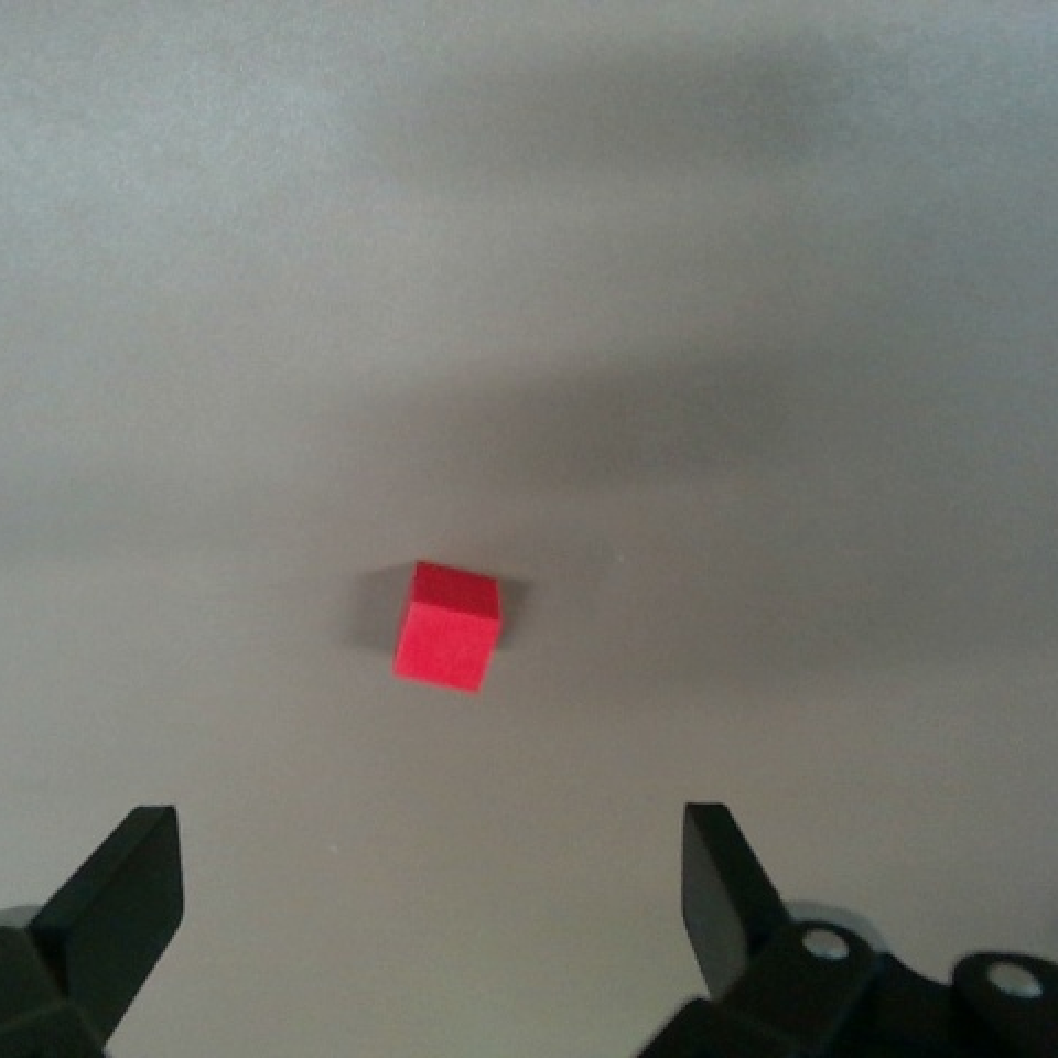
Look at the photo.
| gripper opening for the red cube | 3.6 centimetres |
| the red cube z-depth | 32.9 centimetres |
